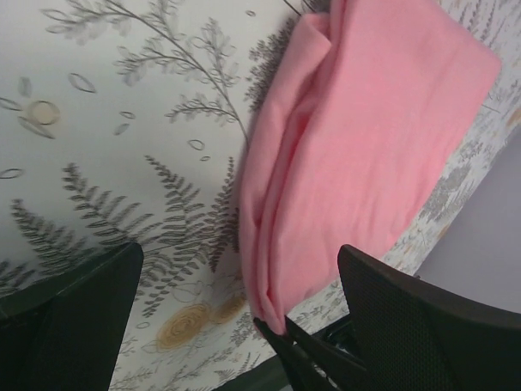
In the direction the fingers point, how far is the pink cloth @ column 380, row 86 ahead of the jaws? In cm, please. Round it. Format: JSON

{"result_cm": 8}

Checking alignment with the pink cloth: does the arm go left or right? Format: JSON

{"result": "right"}

